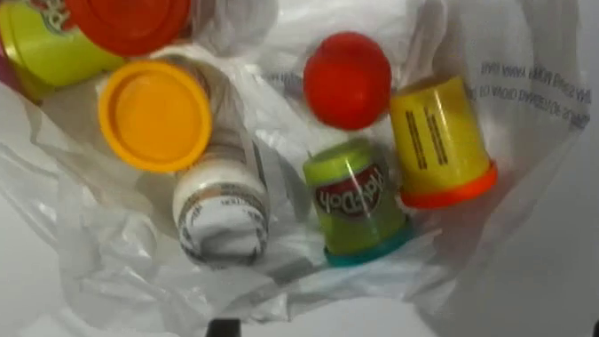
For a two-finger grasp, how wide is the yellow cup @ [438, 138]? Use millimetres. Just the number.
42
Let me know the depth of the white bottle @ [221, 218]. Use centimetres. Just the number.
28.9
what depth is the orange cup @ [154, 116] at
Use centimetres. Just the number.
29.9
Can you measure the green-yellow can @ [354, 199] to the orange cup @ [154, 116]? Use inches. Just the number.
4.2
